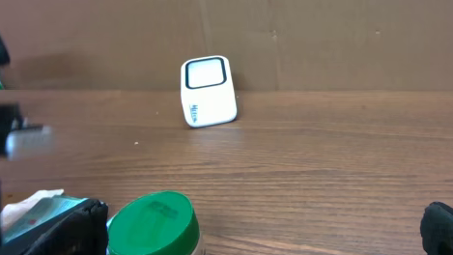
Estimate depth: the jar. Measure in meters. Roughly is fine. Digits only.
0.22
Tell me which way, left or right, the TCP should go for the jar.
left
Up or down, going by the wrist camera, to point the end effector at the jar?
down
